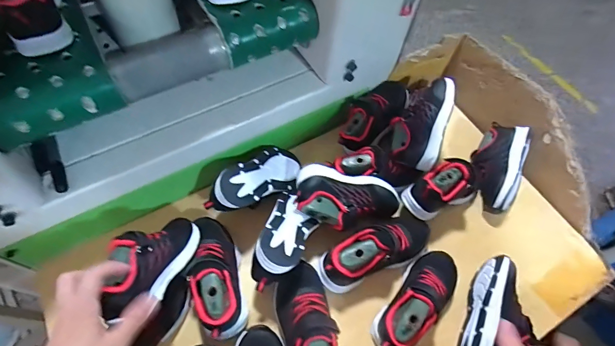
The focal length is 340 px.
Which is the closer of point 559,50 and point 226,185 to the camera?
point 226,185

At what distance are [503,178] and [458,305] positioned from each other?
219 mm

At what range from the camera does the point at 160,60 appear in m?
0.429

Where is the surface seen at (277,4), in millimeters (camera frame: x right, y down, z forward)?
(-42, -234, 478)

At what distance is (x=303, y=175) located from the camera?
0.539 meters

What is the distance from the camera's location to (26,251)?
48.7 cm

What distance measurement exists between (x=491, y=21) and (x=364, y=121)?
2074mm

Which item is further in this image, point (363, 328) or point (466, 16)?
point (466, 16)

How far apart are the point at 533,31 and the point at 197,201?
2279 mm

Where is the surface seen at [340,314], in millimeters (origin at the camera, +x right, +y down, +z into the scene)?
(50, 216, 524)

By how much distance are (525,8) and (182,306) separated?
7.980 ft

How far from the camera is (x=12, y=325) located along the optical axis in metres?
0.566

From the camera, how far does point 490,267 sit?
513 millimetres

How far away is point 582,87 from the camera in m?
1.895

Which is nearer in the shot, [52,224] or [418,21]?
[52,224]

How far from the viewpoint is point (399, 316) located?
46.3 centimetres

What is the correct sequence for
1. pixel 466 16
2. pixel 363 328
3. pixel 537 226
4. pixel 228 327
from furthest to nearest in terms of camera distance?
pixel 466 16 > pixel 537 226 > pixel 363 328 > pixel 228 327

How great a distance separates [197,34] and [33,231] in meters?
0.340

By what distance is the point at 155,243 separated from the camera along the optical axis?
0.447 meters

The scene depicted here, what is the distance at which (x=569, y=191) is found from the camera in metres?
0.590

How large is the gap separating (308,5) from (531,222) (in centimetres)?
50.9

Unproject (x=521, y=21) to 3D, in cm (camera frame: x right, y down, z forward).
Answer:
(128.4, -90.8, 207.0)

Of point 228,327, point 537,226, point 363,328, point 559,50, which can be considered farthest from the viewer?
point 559,50
